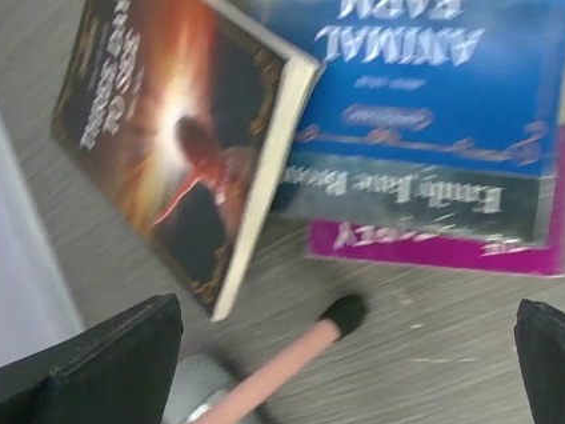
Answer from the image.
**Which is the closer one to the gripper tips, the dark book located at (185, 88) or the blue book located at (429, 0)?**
the blue book

